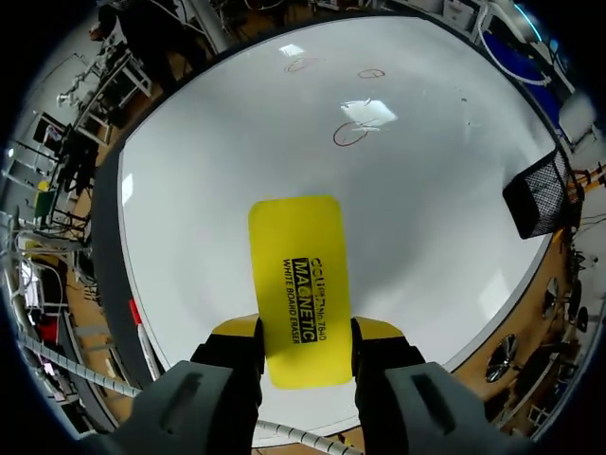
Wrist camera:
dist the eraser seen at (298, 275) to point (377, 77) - 28 cm
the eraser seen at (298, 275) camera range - 9 cm
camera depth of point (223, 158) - 20 cm
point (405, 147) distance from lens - 18 cm
